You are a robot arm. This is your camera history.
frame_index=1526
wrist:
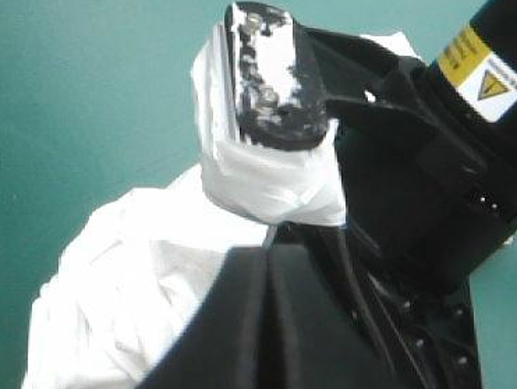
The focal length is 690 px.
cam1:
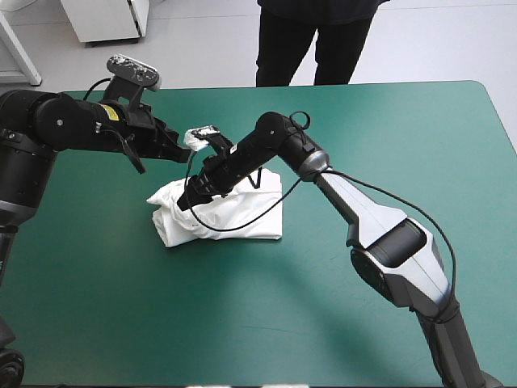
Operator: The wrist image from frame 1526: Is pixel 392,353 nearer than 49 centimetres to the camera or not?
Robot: Yes.
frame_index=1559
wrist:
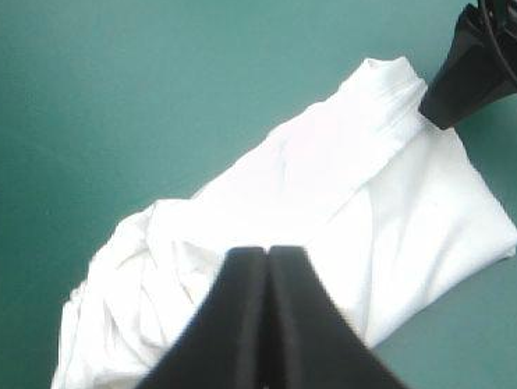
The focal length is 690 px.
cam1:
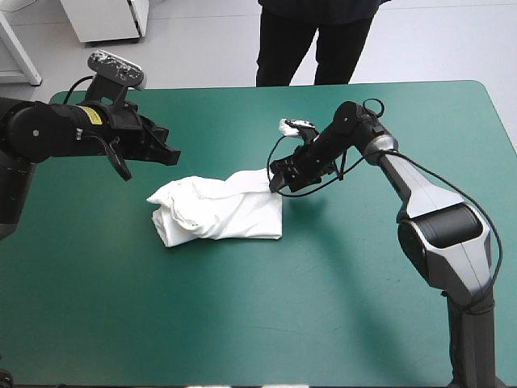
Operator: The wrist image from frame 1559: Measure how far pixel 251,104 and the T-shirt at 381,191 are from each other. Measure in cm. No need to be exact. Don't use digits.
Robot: Eleven centimetres.
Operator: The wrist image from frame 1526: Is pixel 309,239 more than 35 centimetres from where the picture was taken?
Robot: No.
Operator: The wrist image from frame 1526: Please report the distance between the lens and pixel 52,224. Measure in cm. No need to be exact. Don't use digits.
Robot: Forty-three centimetres.
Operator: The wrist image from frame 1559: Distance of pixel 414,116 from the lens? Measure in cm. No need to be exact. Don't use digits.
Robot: Forty-seven centimetres.
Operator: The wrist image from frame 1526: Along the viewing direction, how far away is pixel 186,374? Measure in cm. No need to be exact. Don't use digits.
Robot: Eight centimetres.
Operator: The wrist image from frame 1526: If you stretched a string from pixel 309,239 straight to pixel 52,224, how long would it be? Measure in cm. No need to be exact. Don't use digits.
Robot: Twenty-five centimetres.
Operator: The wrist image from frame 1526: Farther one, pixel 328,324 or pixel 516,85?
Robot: Pixel 516,85.
